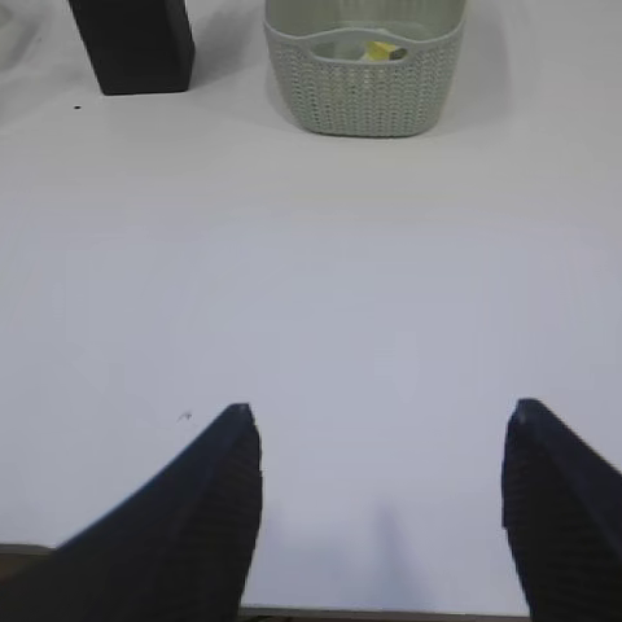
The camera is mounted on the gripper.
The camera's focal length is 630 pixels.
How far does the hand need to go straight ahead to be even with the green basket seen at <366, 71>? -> About 0.388 m, forward only.
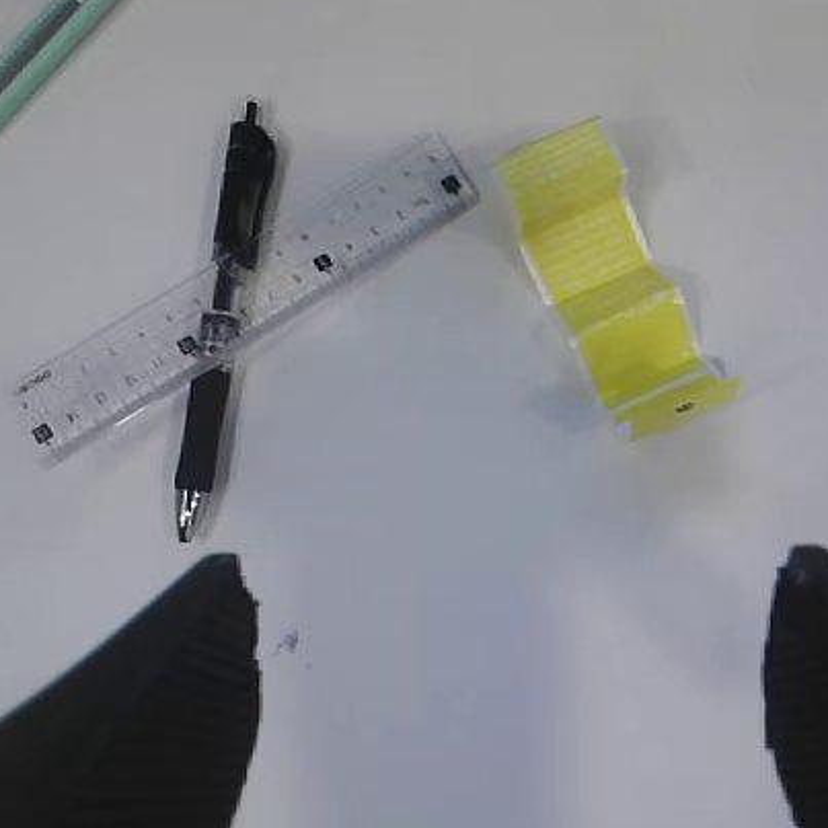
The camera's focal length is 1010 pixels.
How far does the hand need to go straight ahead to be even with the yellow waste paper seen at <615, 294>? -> About 0.199 m, forward only.
